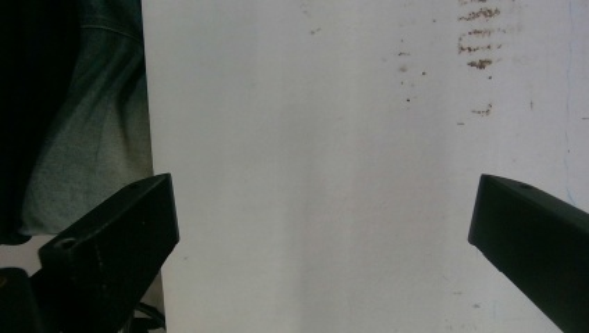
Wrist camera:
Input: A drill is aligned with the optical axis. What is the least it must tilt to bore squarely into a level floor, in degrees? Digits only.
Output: 5
